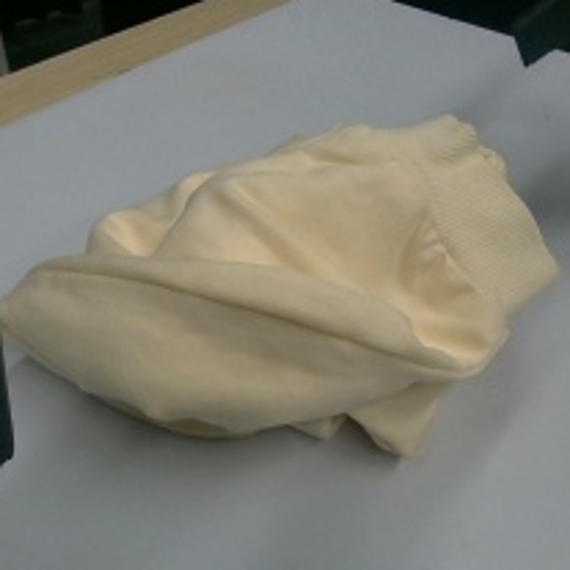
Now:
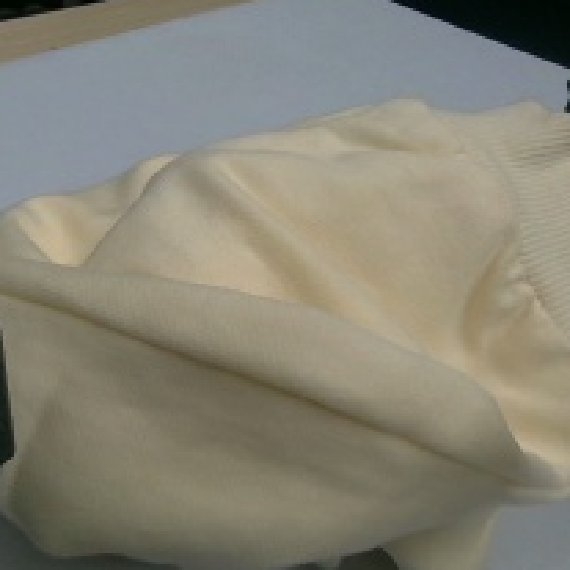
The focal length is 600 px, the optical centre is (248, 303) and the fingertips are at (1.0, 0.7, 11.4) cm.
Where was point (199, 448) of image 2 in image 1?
[233, 354]
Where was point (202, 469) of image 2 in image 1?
[235, 365]
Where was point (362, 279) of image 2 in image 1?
[328, 250]
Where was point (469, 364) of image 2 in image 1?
[406, 300]
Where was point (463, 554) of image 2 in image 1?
[410, 422]
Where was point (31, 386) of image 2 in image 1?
[134, 326]
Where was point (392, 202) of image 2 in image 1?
[345, 199]
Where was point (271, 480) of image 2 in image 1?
[275, 369]
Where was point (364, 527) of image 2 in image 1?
[334, 396]
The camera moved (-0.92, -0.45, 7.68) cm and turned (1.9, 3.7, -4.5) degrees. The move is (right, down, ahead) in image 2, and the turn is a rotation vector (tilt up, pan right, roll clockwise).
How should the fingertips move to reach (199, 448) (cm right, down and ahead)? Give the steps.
In image 1: (233, 354)
Lens distortion: small
With the camera's turn undone = (233, 354) rotated by (-1.9, -3.7, 4.5) degrees = (189, 371)
Shift in y = 371 - 448 = -77 px
Pixels from centre = 371 - 303 = 68 px
Depth = (focal length * move down - pixels from centre * move ahead) / shift = (600 * (-0.45) - 68 * 7.68) / (-77) = (-270 - 522.24) / (-77) = -792.24 / (-77) = 10.3 cm
Right of the camera = (x - centre x) * depth / focal length = (199 - 248) * 10.3 / 600 = -0.8 cm
Down from the camera = (y - centre y) * depth / focal length = (448 - 303) * 10.3 / 600 = 2.5 cm
Offset = (right, down, depth) - fingertips = (-0.8, 2.5, 10.3) - (1.0, 0.7, 11.4) = (-1.8, 1.8, -1.1) cm
Would closing now pinch that exact spot? maybe
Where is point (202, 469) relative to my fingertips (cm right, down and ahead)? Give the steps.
In image 1: (235, 365)
Lens distortion: small
With the camera's turn undone = (235, 365) rotated by (-1.9, -3.7, 4.5) degrees = (190, 383)
Shift in y = 383 - 469 = -86 px
Pixels from centre = 383 - 303 = 80 px
Depth = (focal length * move down - pixels from centre * move ahead) / shift = (600 * (-0.45) - 80 * 7.68) / (-86) = (-270 - 614.4) / (-86) = -884.4 / (-86) = 10.3 cm
Right of the camera = (x - centre x) * depth / focal length = (202 - 248) * 10.3 / 600 = -0.8 cm
Down from the camera = (y - centre y) * depth / focal length = (469 - 303) * 10.3 / 600 = 2.8 cm
Offset = (right, down, depth) - fingertips = (-0.8, 2.8, 10.3) - (1.0, 0.7, 11.4) = (-1.8, 2.1, -1.1) cm
Would closing now pinch that exact spot? maybe
